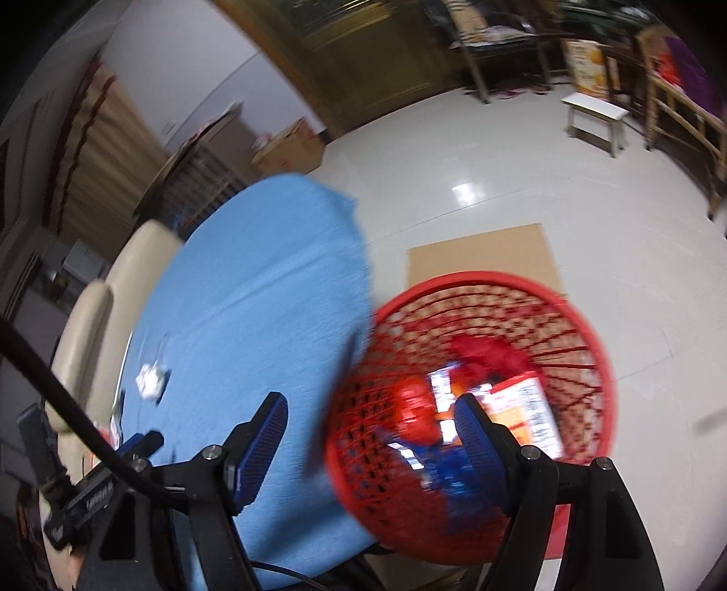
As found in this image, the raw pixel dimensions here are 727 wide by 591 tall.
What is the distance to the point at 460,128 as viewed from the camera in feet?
4.39

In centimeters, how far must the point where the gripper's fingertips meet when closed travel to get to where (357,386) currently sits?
13.2

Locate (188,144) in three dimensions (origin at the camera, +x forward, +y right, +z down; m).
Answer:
(1.408, -1.290, -1.267)

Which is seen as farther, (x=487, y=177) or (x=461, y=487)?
(x=487, y=177)

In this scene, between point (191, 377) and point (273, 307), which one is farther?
point (191, 377)

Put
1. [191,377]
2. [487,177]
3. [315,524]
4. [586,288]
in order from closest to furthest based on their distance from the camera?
[315,524]
[191,377]
[586,288]
[487,177]

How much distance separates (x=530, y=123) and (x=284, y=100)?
193.0 centimetres

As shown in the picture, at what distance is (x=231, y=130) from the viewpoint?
1.71 metres

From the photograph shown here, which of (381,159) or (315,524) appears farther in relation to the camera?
(381,159)

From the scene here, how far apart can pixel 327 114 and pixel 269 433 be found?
2.61 m

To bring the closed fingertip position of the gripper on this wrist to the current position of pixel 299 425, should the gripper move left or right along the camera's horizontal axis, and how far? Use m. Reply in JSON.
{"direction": "left", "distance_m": 0.053}

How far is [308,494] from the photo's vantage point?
0.19m

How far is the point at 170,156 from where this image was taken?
197.3cm

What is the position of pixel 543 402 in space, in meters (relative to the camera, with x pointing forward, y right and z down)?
(0.193, 0.147, 0.068)

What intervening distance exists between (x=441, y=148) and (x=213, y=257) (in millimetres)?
1399

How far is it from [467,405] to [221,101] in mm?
2820

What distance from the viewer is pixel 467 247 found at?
1.303 feet

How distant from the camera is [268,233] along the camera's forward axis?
37.3 centimetres

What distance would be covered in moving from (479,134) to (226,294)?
157.3 centimetres

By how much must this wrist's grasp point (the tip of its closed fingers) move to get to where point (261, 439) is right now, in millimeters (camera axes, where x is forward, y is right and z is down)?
(-45, -37, 4)

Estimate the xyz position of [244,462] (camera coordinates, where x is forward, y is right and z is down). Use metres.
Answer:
(0.070, -0.037, 0.042)

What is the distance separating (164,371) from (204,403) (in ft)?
0.53

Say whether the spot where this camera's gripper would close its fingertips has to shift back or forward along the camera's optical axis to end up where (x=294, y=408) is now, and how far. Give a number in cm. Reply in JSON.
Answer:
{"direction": "forward", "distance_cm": 7.3}

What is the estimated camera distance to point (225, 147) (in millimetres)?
1628

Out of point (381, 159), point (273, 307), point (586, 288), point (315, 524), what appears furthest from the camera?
point (381, 159)

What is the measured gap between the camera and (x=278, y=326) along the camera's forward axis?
25.8cm

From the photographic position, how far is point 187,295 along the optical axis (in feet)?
1.52
